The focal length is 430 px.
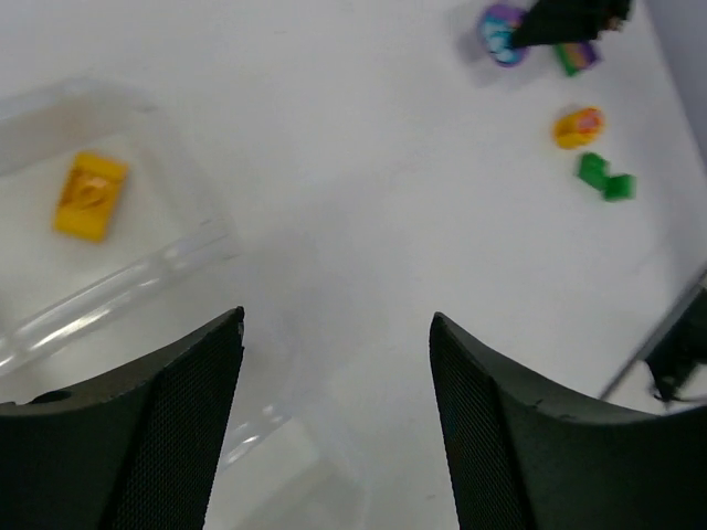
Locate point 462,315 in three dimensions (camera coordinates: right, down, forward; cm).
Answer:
(12.0, 5.2, 47.0)

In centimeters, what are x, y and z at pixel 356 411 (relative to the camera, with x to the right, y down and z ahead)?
(0.4, 13.5, 40.6)

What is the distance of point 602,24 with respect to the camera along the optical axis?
15.08 inches

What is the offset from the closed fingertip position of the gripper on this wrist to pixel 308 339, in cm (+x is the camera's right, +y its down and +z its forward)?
(-3.3, 4.7, 24.0)

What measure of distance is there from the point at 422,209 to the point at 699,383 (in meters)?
0.591

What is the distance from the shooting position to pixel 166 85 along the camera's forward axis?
346 mm

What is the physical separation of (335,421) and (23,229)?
0.945ft

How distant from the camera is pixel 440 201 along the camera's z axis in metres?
0.464

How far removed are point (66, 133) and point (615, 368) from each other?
0.672 metres

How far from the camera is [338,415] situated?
1.304ft

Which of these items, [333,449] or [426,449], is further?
[426,449]

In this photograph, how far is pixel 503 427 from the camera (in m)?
0.078

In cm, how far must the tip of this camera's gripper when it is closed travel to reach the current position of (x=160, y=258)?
23.6

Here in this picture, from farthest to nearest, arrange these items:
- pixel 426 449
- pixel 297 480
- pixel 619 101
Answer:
pixel 619 101
pixel 426 449
pixel 297 480

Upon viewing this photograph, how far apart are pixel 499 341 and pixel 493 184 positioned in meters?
0.181

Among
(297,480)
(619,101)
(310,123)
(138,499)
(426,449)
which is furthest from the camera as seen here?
(619,101)

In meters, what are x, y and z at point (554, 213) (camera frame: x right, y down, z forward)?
(0.256, -0.069, 0.546)

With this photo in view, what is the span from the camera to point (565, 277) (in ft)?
1.801

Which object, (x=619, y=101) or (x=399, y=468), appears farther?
(x=619, y=101)

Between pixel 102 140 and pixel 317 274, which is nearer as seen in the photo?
pixel 102 140

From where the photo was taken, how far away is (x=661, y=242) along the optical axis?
653 mm

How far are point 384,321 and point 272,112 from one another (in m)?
0.222

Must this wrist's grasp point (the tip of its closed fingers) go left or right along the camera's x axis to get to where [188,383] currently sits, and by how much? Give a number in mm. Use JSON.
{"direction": "left", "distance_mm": 33}

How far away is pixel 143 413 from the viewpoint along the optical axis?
8.1 cm

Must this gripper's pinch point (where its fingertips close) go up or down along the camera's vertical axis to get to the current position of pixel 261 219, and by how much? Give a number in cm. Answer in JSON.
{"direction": "up", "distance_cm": 6.0}

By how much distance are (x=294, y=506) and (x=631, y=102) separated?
70.3 cm

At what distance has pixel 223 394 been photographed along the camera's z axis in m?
0.129
